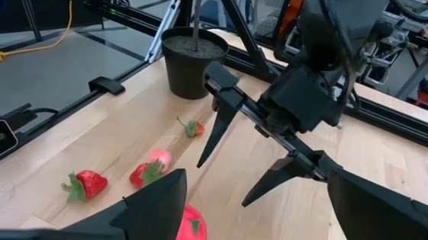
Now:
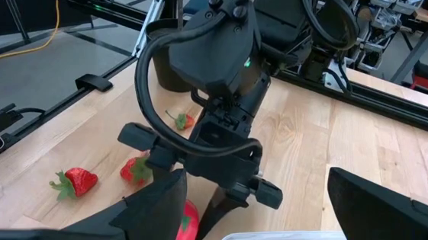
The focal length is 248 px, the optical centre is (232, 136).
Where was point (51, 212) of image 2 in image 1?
[61, 214]
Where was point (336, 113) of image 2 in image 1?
[344, 128]
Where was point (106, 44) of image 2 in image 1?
[116, 46]
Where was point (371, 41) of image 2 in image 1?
[378, 56]
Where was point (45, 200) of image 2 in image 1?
[55, 201]
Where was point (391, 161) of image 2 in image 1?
[398, 179]
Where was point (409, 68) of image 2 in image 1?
[415, 84]
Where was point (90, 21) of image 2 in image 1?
[101, 23]
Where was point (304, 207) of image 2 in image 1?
[310, 221]
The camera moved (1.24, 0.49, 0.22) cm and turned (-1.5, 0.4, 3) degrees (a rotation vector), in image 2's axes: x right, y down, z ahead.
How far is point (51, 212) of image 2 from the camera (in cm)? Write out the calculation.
In image 1: (61, 214)
Lens distortion: small
Without the rotation = (61, 214) rotated by (1.5, -0.4, -3) degrees = (64, 216)
Parallax in x = 64 - 51 = 13 px
Pixels from centre = 64 - 232 = -168 px
Depth = (focal length * move right - pixels from centre * move ahead) / parallax = (248 * 1.24 - (-168) * 0.22) / 13 = (307.52 - (-36.96)) / 13 = 344.48 / 13 = 26.5 cm
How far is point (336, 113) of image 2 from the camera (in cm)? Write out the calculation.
In image 1: (344, 128)
Lens distortion: small
Without the rotation = (344, 128) rotated by (1.5, -0.4, -3) degrees = (341, 116)
Parallax in x = 341 - 336 = 5 px, too small to triangulate
Estimated depth: about 50.7 cm
